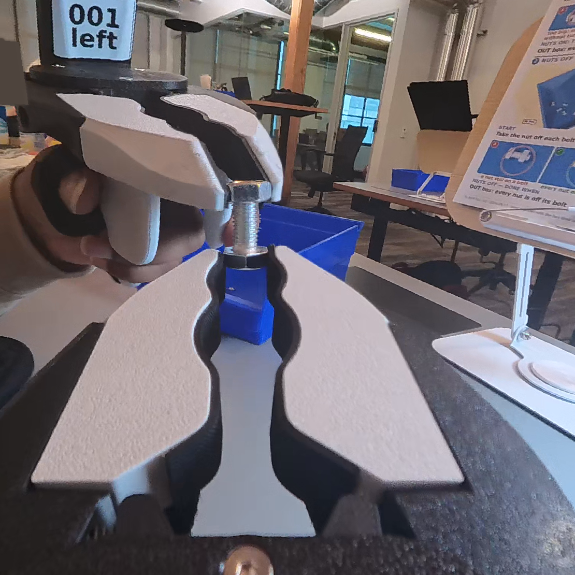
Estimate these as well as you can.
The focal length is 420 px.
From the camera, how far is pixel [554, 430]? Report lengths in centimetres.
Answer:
around 39.0 centimetres
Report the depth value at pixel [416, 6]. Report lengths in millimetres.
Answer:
around 4894 millimetres
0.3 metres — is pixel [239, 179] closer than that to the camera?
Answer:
yes
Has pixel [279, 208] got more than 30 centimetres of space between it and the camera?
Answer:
yes
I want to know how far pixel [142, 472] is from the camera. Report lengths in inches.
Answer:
around 2.5 inches
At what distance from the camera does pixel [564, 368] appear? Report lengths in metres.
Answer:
around 0.479 metres
